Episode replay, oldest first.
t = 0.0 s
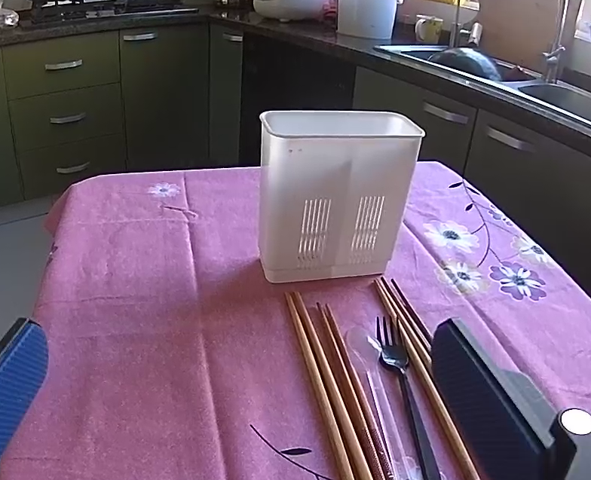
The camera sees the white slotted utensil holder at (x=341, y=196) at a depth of 16 inches.
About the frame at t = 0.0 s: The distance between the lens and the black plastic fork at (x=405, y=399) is 14 inches.
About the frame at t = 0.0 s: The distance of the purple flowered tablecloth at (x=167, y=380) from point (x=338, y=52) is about 44 inches.
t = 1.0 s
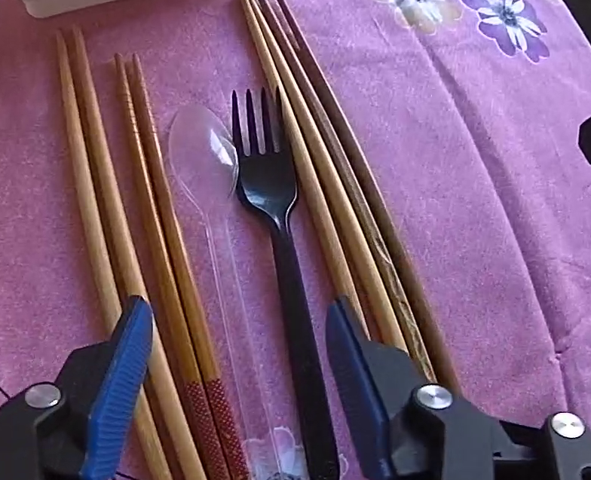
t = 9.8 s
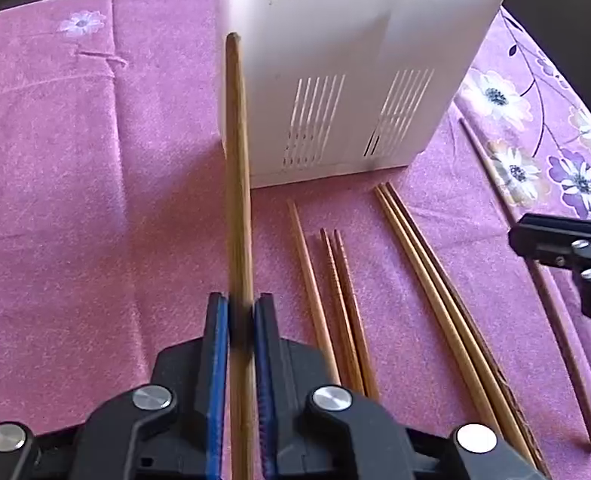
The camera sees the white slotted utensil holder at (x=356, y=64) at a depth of 8 inches.
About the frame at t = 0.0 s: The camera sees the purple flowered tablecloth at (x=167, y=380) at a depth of 14 inches.
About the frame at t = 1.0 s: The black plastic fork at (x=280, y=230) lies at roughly 7 inches from the camera.
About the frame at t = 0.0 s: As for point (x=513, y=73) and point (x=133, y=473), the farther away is point (x=513, y=73).
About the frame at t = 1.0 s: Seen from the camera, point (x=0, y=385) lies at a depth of 6 inches.
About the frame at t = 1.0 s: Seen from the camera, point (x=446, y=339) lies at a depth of 8 inches.
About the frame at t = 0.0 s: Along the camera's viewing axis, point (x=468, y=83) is 38 inches out.
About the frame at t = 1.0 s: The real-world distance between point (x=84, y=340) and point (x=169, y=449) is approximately 2 inches.
